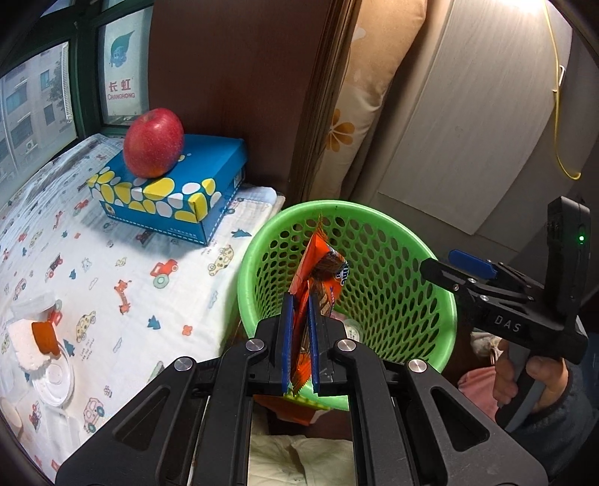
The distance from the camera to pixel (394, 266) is 34.6 cm.
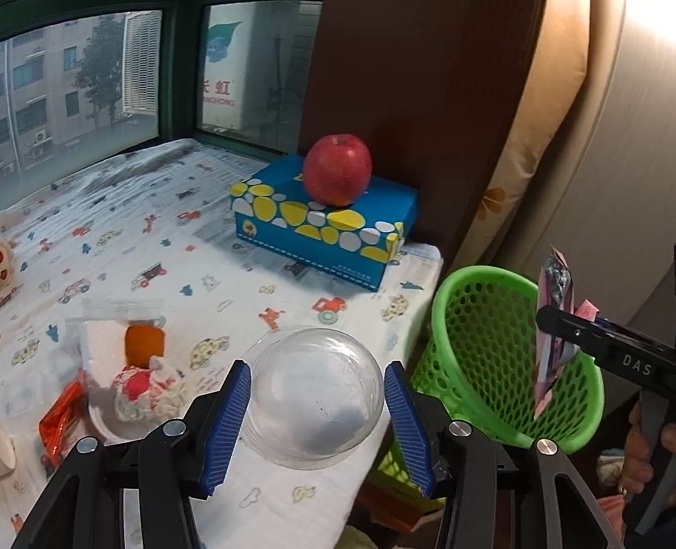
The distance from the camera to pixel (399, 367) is 11.6 cm.
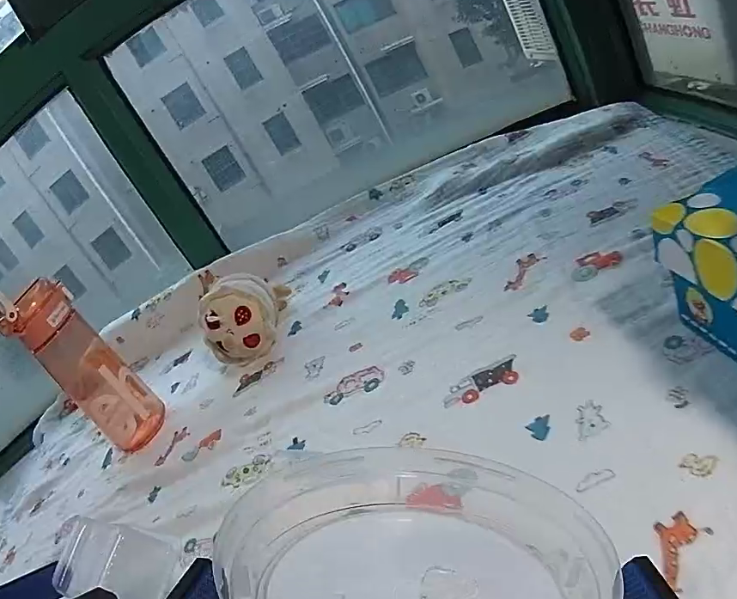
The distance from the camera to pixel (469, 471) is 15.5 cm.
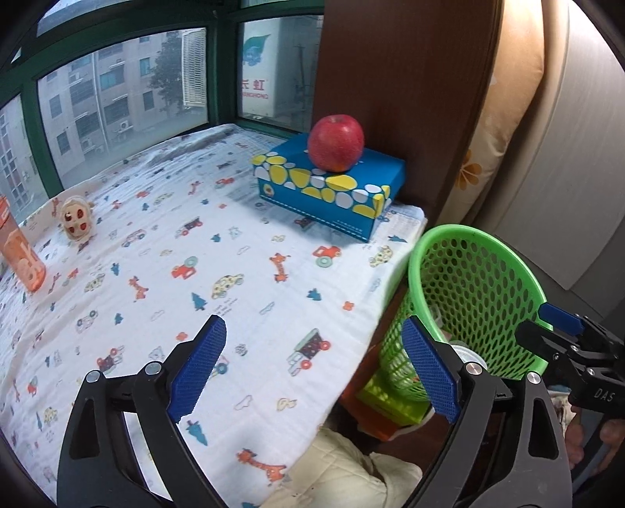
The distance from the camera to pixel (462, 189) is 62.3 cm.
